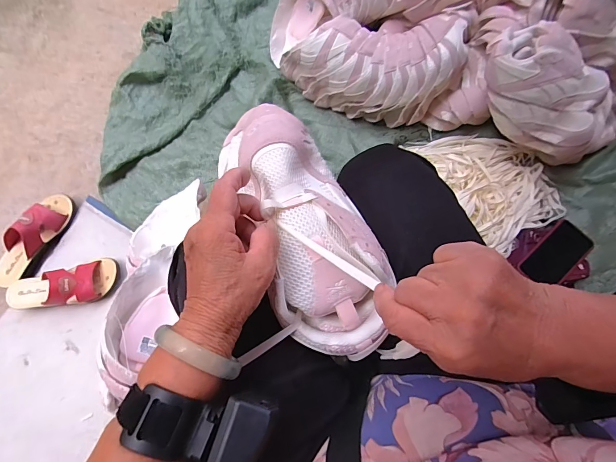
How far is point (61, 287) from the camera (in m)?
0.703
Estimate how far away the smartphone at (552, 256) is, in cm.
73.1
